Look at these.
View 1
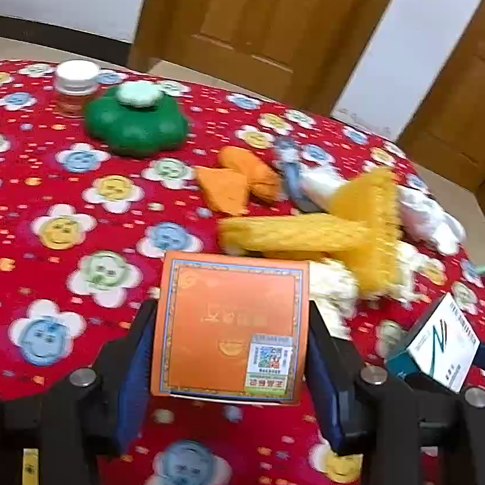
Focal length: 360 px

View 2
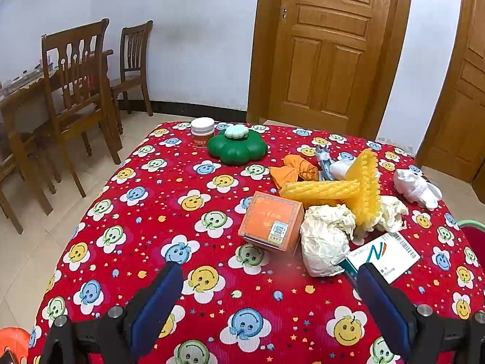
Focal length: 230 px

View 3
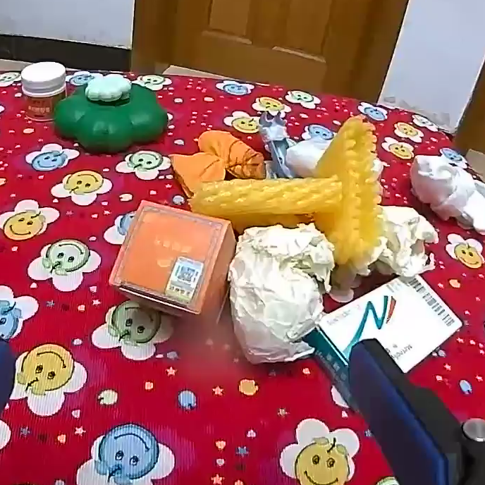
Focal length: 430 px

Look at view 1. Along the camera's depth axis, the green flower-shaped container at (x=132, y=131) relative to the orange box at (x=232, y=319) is farther.
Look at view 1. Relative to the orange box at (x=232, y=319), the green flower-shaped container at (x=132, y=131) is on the left in the image.
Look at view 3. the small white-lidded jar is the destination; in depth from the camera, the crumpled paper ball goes farther
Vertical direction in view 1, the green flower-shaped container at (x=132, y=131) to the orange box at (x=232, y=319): down.
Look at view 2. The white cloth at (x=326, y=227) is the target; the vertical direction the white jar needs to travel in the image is down.
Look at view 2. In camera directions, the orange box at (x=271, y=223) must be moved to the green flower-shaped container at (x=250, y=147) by 32 mm left, 101 mm up and 155 mm forward.
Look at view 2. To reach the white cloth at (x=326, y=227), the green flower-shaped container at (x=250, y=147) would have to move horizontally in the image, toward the right.
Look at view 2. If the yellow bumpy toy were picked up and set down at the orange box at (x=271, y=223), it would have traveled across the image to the left.
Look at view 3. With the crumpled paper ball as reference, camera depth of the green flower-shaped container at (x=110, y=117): farther.
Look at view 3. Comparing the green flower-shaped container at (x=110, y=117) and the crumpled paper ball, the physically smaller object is the crumpled paper ball.
